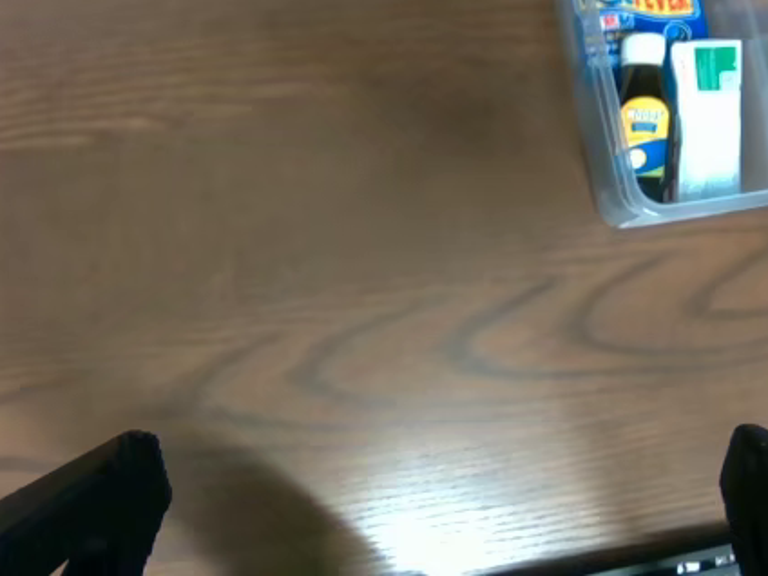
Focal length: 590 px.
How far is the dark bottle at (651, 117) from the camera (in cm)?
43.7
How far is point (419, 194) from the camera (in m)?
0.469
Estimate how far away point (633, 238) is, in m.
0.464
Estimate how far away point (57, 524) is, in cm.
7.0
